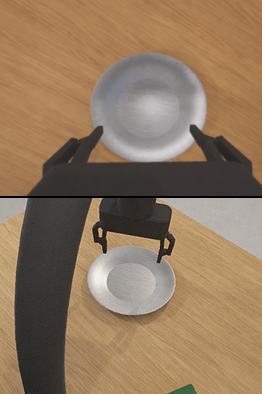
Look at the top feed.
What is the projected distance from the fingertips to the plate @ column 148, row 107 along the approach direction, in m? The plate @ column 148, row 107 is 0.081 m ahead.
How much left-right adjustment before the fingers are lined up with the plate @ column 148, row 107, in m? 0.005 m right or so.
